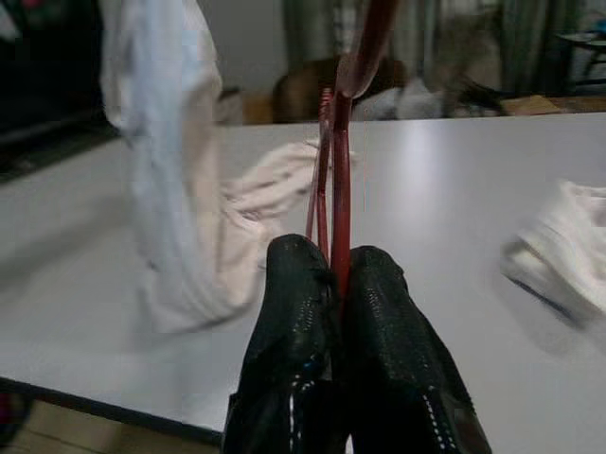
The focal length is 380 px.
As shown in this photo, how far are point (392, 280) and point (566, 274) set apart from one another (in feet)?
0.713

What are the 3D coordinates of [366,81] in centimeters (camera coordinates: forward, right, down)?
(7.6, 1.3, -2.9)

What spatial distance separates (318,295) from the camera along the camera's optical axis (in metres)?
0.068

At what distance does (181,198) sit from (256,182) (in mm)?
229

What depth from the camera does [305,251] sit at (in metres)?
0.082

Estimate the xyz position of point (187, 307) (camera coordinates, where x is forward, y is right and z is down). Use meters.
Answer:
(0.262, -0.079, 0.056)

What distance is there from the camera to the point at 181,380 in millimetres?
229

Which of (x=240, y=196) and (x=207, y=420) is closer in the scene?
(x=207, y=420)

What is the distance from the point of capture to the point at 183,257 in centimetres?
25.9

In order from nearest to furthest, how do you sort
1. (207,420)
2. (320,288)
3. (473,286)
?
(320,288) < (207,420) < (473,286)

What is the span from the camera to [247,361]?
0.063m

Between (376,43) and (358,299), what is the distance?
0.046 metres

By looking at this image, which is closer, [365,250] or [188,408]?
[365,250]

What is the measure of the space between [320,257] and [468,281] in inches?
9.73

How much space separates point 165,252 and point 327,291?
21.4 centimetres

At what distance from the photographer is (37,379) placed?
0.247 m

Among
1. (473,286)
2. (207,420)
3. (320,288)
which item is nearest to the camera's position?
(320,288)

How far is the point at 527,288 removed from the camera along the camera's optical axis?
0.275 meters

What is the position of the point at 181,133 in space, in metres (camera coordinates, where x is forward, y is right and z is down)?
(0.245, -0.077, -0.060)

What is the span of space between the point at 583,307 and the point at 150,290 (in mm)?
290

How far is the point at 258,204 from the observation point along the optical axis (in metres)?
0.433

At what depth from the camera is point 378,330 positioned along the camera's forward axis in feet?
0.211

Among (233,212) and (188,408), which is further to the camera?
(233,212)
